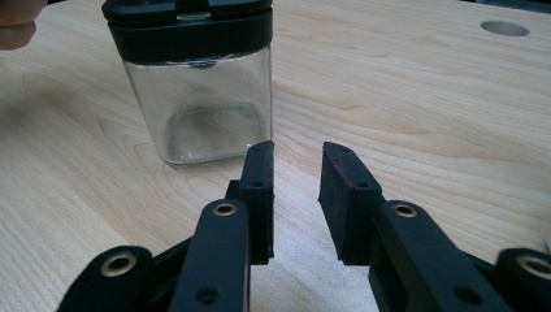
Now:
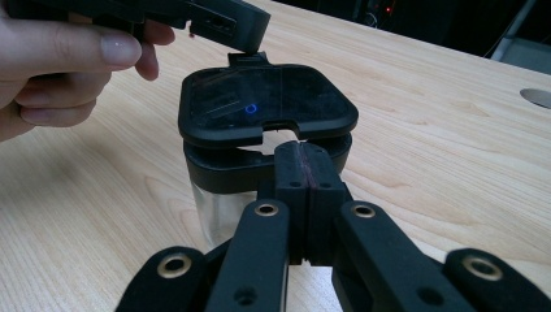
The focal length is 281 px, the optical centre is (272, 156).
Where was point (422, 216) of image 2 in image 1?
[376, 130]
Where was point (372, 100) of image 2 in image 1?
[332, 40]
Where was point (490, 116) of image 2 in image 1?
[449, 45]
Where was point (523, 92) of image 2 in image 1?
[483, 24]
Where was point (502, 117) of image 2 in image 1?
[460, 46]
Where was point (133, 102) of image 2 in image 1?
[88, 59]
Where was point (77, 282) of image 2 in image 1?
[27, 210]
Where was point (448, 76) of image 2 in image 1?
[411, 15]
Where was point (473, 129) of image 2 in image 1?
[432, 57]
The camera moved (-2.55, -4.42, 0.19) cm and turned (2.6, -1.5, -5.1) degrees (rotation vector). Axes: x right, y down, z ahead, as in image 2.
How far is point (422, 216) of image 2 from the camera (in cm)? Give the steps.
In image 1: (376, 130)
Lens distortion: small
Corrected for the turn = (376, 130) rotated by (-2.6, 1.5, 5.1) degrees = (386, 152)
Shift in y = 152 - 216 = -64 px
Pixels from centre = 152 - 156 = -4 px
Depth = (focal length · move down - pixels from centre · move ahead) / shift = (281 · (-4.42) - (-4) · 0.19) / (-64) = (-1242.02 - (-0.76)) / (-64) = -1241.26 / (-64) = 19.4 cm
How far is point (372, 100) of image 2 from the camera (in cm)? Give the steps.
In image 1: (332, 40)
Lens distortion: small
Corrected for the turn = (332, 40) rotated by (-2.6, 1.5, 5.1) degrees = (348, 60)
Shift in y = 60 - 100 = -40 px
Pixels from centre = 60 - 156 = -96 px
Depth = (focal length · move down - pixels from centre · move ahead) / shift = (281 · (-4.42) - (-96) · 0.19) / (-40) = (-1242.02 - (-18.24)) / (-40) = -1223.78 / (-40) = 30.6 cm
